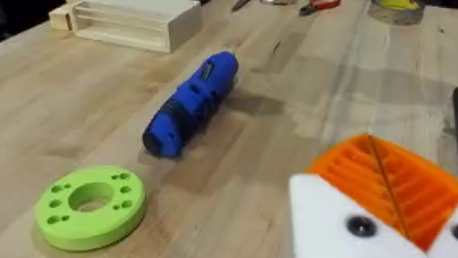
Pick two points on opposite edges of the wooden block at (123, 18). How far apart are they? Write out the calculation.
Real size ≈ 21.0 cm
Opposite edges: (72, 11), (200, 29)
Apparent size = √((200 − 72)² + (29 − 11)²) = 129 px
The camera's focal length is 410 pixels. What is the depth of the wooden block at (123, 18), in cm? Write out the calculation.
Distance = focal length × real size ÷ apparent size = 410 × 21.0 ÷ 129 = 66.7 cm
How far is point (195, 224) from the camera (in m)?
0.363
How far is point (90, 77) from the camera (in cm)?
57.6
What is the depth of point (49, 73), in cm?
58.4
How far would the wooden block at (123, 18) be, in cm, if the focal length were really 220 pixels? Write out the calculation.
Distance = focal length × real size ÷ apparent size = 220 × 21.0 ÷ 129 = 35.8 cm
